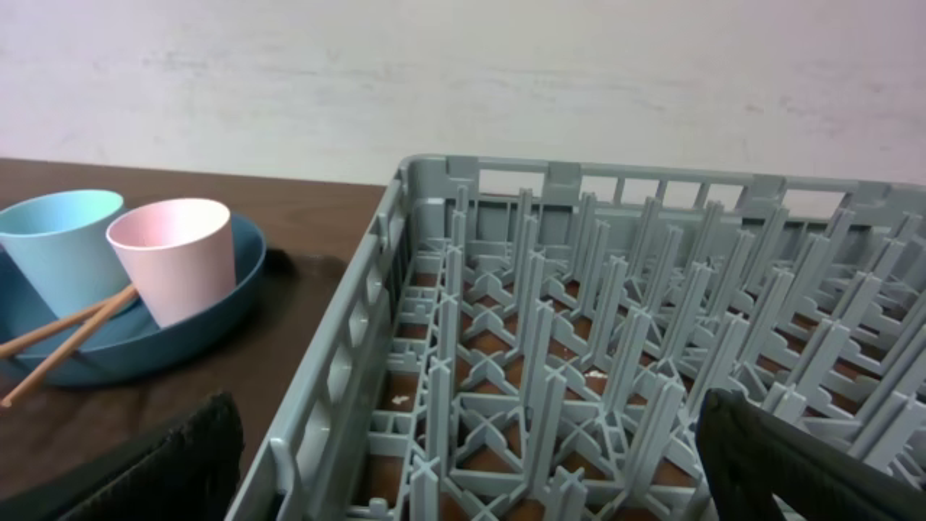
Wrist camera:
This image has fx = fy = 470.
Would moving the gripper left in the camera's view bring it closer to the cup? yes
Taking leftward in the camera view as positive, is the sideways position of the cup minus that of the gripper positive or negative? positive
